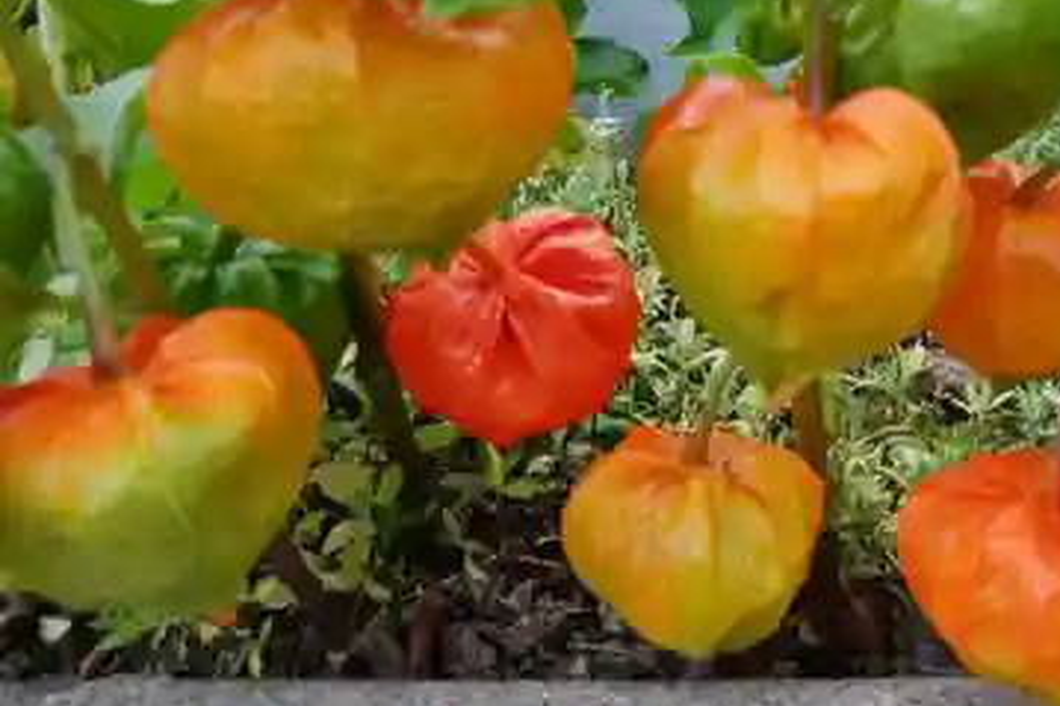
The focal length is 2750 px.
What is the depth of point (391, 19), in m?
0.405
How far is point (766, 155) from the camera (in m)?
0.417
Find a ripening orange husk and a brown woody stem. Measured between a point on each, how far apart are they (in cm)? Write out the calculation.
Ripening orange husk: at (358, 116), depth ≈ 40.0 cm
Brown woody stem: at (382, 376), depth ≈ 53.7 cm
Difference across the image ≈ 4.7 cm
Depth difference = 53.7 - 40.0 = 13.7 cm
Distance = √(difference across the image² + depth difference²) = √(4.7² + 13.7²) = 14.5 cm
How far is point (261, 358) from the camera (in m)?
0.424
